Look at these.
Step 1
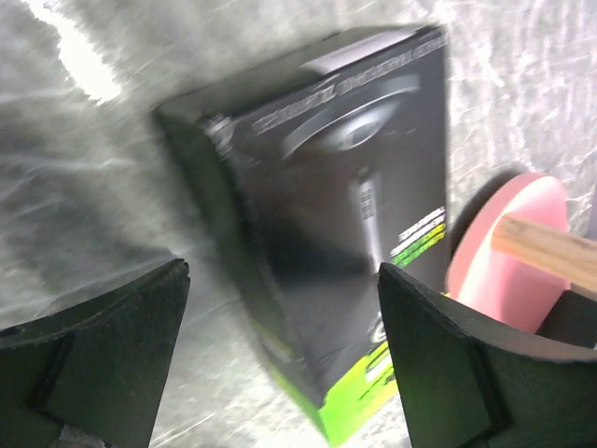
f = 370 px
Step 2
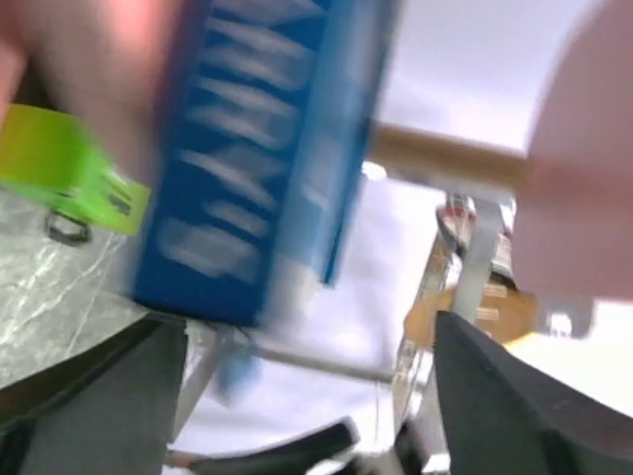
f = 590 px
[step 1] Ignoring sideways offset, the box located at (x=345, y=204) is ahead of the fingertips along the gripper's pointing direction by 0.3 inches.
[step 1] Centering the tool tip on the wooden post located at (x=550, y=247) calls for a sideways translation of 7.2 inches right.
